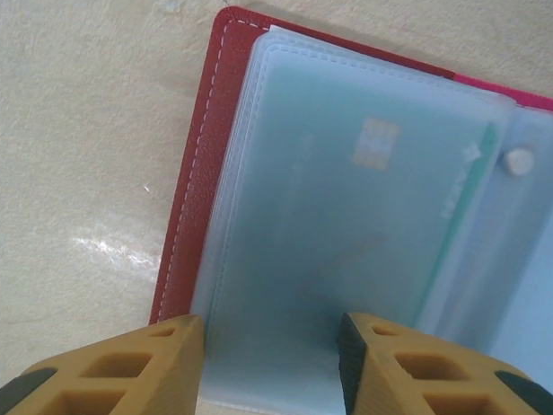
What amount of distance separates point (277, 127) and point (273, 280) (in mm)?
37

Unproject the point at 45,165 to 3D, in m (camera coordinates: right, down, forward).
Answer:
(-0.065, -0.012, 0.098)

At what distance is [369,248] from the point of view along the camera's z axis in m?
0.09

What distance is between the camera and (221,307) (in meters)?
0.09

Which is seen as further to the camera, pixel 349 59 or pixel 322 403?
pixel 322 403

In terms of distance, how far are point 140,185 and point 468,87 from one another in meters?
0.09

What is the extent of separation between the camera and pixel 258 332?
3.59 inches

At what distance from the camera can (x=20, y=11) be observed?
89mm

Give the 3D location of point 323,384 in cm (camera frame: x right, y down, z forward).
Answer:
(1.3, 4.8, 9.6)

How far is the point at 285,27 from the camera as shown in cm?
8.5

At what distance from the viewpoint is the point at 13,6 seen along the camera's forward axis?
3.52 inches

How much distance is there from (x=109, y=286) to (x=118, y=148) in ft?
0.14

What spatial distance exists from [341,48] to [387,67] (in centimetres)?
1.2

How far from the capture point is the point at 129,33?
0.09 meters

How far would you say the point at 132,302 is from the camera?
106mm

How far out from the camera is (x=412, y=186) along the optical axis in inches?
3.21

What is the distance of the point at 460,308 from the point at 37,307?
0.12 meters

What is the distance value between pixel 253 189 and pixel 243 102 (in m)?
0.02

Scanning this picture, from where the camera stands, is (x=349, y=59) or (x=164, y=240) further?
(x=164, y=240)

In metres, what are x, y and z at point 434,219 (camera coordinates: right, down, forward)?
(0.037, 0.003, 0.084)
